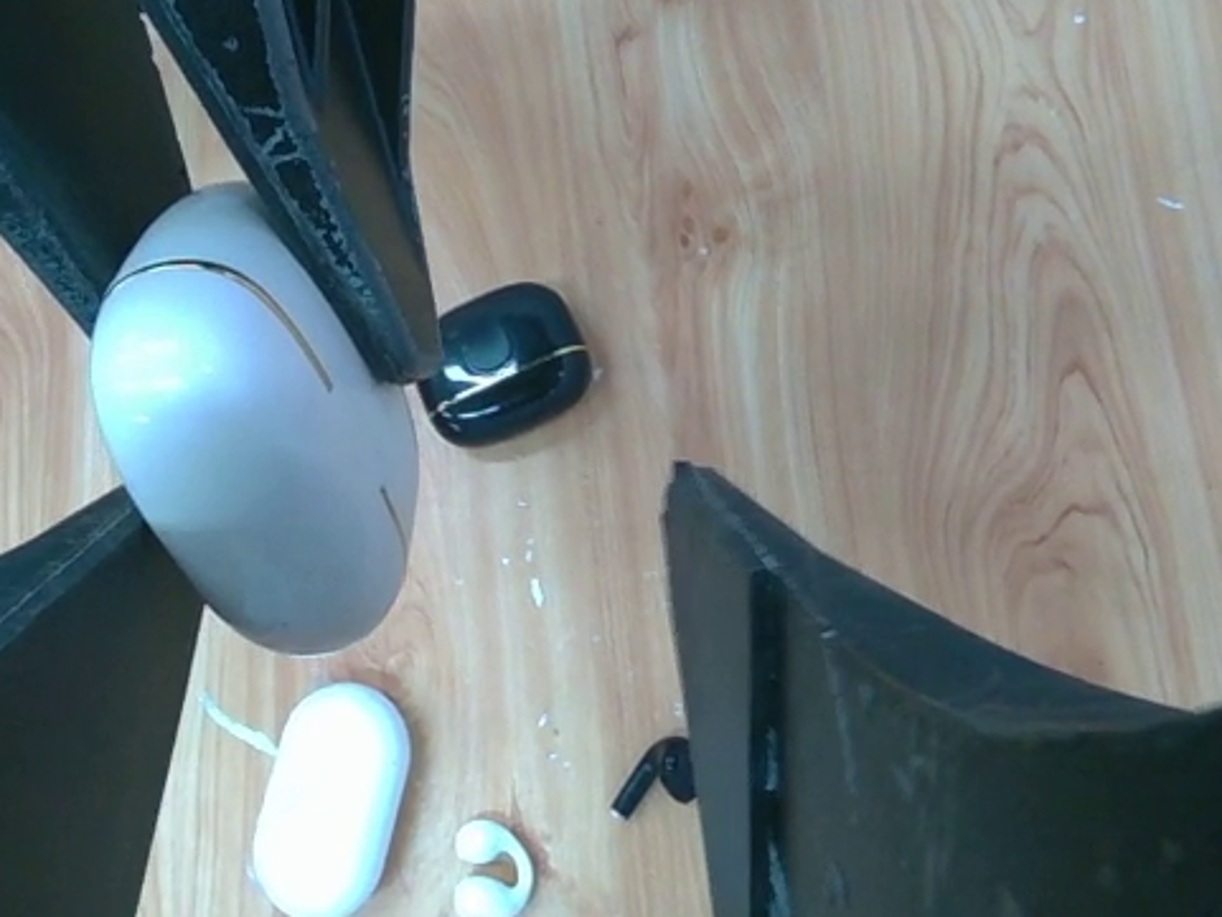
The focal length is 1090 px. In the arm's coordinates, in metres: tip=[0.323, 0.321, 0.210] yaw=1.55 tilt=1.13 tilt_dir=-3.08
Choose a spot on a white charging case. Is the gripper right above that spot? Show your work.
White charging case: at (255, 430)
Going straight down, the gripper lands at: (428, 493)
Error right in the image ≈ -0.007 m
Error up in the image ≈ 0.001 m
Image right, in the arm's axes = (cos(yaw), sin(yaw)) = (cos(1.55), sin(1.55)) = (0.021, 1.000)
Image up, in the arm's axes = (-sin(yaw), cos(yaw)) = (-1.000, 0.021)
Move = error right × image right + error up × image up = -0.007 × (0.021, 1.000) + 0.001 × (-1.000, 0.021) = (-0.001, -0.007) m
New position = tip + move = (0.323, 0.321) + (-0.001, -0.007) = (0.322, 0.314) m
Distance to move = √((-0.001)² + (-0.007)²) = 0.007 m
Lined up (within 0.02 m)? 0.007 < 0.02, so yes
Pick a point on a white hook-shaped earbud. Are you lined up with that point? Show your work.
White hook-shaped earbud: at (486, 900)
Going straight down, the gripper lands at: (428, 493)
Error right in the image ≈ -0.026 m, ignoring height (the point only appears right of the landing spot because of the viewpoint)
Error up in the image ≈ -0.093 m
Image right, in the arm's axes = (cos(yaw), sin(yaw)) = (cos(1.55), sin(1.55)) = (0.021, 1.000)
Image up, in the arm's axes = (-sin(yaw), cos(yaw)) = (-1.000, 0.021)
Move = error right × image right + error up × image up = -0.026 × (0.021, 1.000) + (-0.093) × (-1.000, 0.021) = (0.092, -0.028) m
New position = tip + move = (0.323, 0.321) + (0.092, -0.028) = (0.415, 0.293) m
Distance to move = √(0.092² + (-0.028)²) = 0.096 m
Lined up (within 0.02 m)? 0.096 ≥ 0.02, so no
